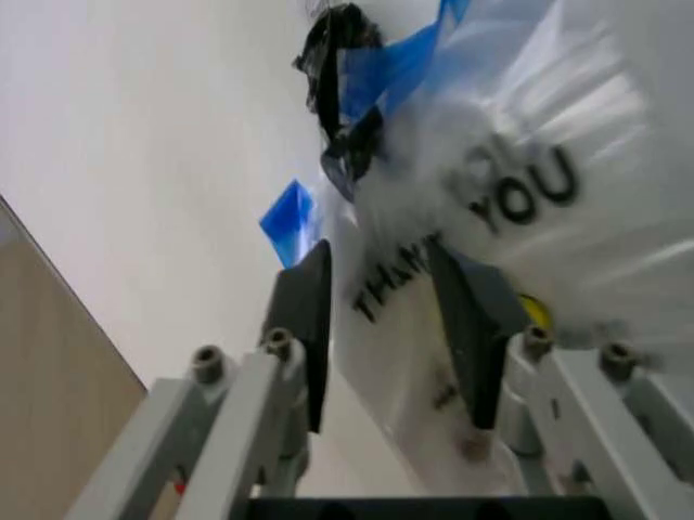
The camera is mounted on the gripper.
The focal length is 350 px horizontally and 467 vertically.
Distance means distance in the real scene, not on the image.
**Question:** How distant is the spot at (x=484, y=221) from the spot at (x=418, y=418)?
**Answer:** 18.0 centimeters

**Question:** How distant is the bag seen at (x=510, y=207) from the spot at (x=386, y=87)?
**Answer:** 11.8 centimeters

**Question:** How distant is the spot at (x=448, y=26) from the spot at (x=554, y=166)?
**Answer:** 10.7 centimeters

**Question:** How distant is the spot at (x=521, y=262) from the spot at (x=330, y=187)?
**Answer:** 16.7 centimeters

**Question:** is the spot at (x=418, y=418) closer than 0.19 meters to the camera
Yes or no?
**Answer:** no

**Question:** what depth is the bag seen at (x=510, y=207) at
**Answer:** 25.2 centimeters

